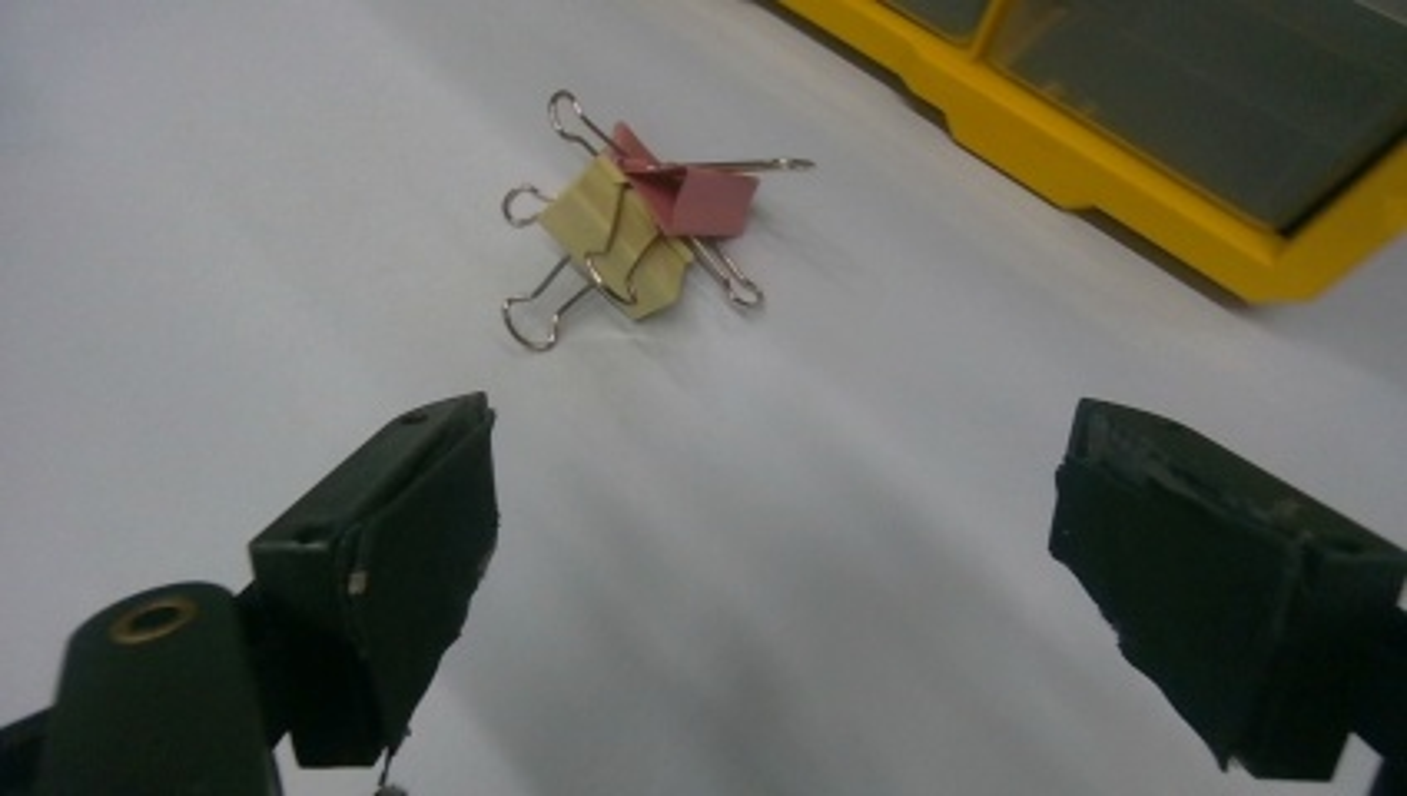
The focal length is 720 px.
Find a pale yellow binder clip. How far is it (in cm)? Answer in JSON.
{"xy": [642, 213], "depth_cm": 21.0}
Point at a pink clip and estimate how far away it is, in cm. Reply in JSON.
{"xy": [695, 197], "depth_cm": 21.0}
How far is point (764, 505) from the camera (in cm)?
19.2
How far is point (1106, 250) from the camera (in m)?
0.255
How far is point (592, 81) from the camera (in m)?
0.275
